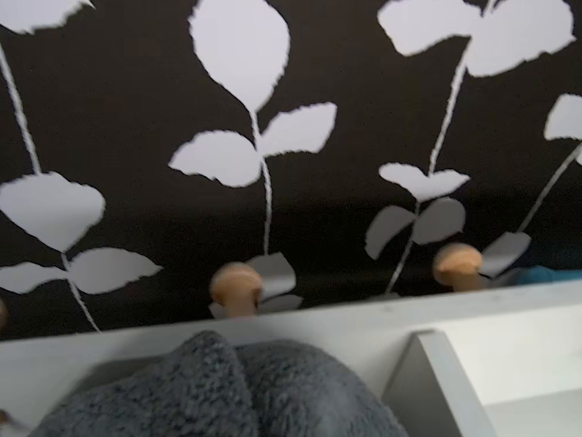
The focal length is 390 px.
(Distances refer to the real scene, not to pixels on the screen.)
1. If I drew a straight line from pixel x=52, y=182 to pixel x=502, y=244, how long would it be? Reply in plain English.
The distance of pixel x=52, y=182 from pixel x=502, y=244 is about 580 millimetres.
2. How far back from the lens is pixel x=193, y=244? Reply in plain English.
Measured from the camera, pixel x=193, y=244 is 462 millimetres away.
3. dist pixel x=160, y=246 to pixel x=193, y=244? Reply in plain English.
Pixel x=160, y=246 and pixel x=193, y=244 sit about 38 millimetres from each other.
4. Give the depth of pixel x=502, y=244 relative to the camera. Reply in plain English.
Seen from the camera, pixel x=502, y=244 lies at a depth of 578 millimetres.
5. What's the distance from my viewpoint to pixel x=278, y=209? Reply in plain English.
Relative to the camera, pixel x=278, y=209 sits at a depth of 453 millimetres.
